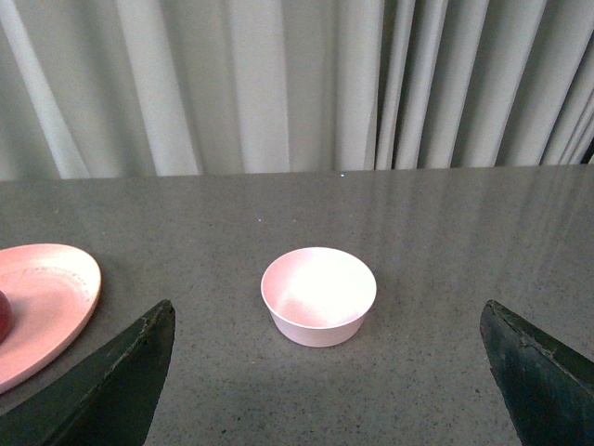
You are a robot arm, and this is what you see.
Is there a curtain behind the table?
Yes, a pale grey one.

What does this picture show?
A dark grey tabletop holds a pink cup-like container near the middle and a pink plate with a dark red object at the left edge, with a pale curtain behind and two dark gripper fingers in the foreground.

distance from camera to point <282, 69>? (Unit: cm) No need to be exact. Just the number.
60

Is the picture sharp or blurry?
The picture is sharp, with even, soft lighting.

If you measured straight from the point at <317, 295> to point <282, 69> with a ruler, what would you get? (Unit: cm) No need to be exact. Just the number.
38

